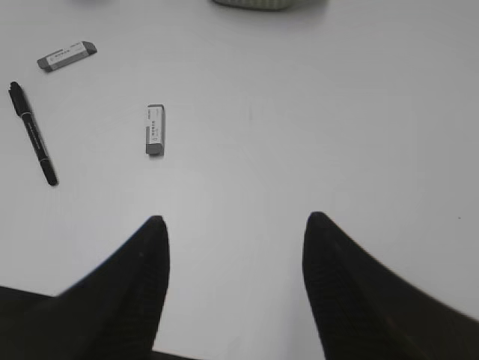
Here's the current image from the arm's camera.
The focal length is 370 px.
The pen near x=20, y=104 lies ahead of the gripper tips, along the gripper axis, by 28.7 centimetres.
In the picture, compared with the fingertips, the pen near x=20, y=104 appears higher.
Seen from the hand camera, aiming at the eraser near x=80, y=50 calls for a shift up.
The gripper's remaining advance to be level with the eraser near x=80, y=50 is 34.0 centimetres.
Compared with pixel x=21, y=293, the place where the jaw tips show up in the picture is higher.
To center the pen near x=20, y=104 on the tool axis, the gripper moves 22.2 centimetres left and 2.9 centimetres down.
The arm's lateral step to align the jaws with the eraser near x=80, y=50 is 17.1 centimetres left.
